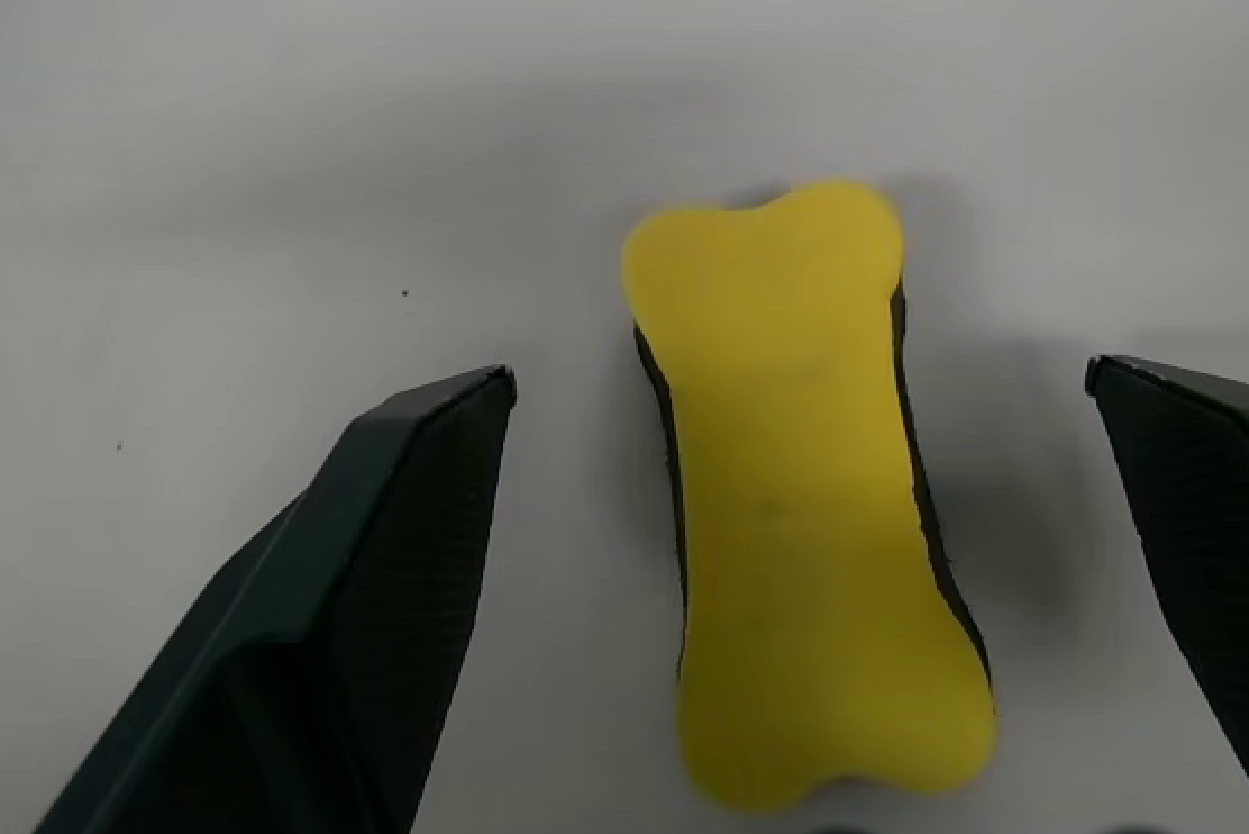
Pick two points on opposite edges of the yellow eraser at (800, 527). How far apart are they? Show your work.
Real size: about 6.3 cm
Edges: (740, 211), (848, 778)
Apparent size = sqrt((848 - 740)^2 + (778 - 211)^2) = 577 px
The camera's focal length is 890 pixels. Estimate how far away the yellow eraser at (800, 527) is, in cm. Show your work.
Distance from the camera = focal length * real size / apparent size = 890 * 6.3 / 577 = 9.7 cm
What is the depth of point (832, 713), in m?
0.09
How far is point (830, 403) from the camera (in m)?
0.10
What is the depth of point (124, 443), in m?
0.12
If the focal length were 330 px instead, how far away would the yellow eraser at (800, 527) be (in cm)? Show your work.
Distance from the camera = focal length * real size / apparent size = 330 * 6.3 / 577 = 3.6 cm
